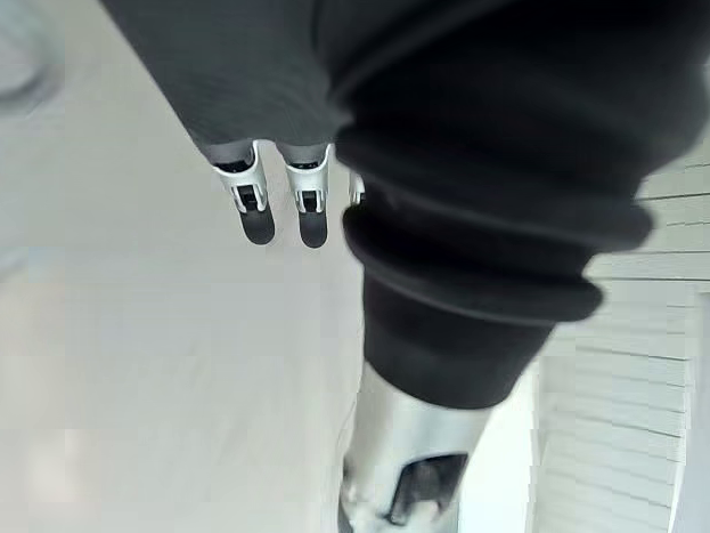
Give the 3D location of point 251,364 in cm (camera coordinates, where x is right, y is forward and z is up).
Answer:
(-18.5, 62.4, -17.6)

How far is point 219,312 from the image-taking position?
0.578m

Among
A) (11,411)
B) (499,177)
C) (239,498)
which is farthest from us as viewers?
(239,498)

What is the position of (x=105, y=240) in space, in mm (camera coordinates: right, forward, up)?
(-323, 463, 34)

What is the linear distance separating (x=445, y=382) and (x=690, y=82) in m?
0.059

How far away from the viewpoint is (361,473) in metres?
0.079

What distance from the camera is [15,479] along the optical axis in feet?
1.314

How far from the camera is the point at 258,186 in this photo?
160 mm

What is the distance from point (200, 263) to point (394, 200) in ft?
1.802

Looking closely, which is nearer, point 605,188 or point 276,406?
point 605,188

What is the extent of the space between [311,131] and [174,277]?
1.662ft

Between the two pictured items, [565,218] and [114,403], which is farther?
[114,403]

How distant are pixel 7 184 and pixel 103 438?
1.095 feet

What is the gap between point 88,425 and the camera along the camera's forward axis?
0.458 metres

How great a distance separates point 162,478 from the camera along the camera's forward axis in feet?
1.714

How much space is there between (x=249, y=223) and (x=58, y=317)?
40.1 cm

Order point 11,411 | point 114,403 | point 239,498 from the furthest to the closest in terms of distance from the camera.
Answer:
point 239,498 → point 114,403 → point 11,411

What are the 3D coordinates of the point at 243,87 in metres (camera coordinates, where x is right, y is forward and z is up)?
(-0.026, 0.084, 0.042)

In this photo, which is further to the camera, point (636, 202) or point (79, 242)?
point (79, 242)

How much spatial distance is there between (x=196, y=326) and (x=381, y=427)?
0.548 meters

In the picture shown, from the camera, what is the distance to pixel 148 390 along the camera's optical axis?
0.510 meters

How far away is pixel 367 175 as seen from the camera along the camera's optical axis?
6.2 cm

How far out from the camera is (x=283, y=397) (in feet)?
2.216
